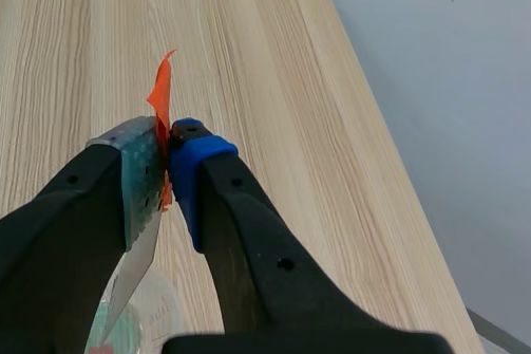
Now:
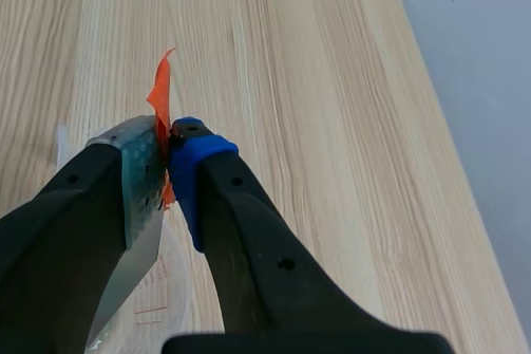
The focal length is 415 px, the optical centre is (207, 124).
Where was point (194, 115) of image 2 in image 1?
hidden
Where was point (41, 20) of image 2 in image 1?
[61, 124]
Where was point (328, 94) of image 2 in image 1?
[293, 148]
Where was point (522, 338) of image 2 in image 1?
[473, 332]
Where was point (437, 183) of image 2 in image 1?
[393, 210]
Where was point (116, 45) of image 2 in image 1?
hidden
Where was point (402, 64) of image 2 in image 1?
[358, 111]
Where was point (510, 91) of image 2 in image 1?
[471, 111]
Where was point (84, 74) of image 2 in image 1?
hidden
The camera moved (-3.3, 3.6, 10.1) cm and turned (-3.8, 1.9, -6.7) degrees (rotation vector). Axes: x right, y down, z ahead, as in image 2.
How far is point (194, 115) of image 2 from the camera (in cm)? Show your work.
In image 1: hidden, so can't triangulate
Depth: about 33.9 cm
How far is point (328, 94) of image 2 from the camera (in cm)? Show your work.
In image 1: (293, 148)
Lens distortion: small
Without the rotation = (293, 148) rotated by (3.8, -1.9, 6.7) degrees = (277, 129)
Disparity in x = 277 - 328 = -51 px
Pixels from centre = 277 - 207 = 70 px
Depth = (focal length * move right - pixels from centre * move ahead) / disparity = (415 * (-3.3) - 70 * 10.1) / (-51) = (-1369.5 - 707) / (-51) = -2076.5 / (-51) = 40.7 cm
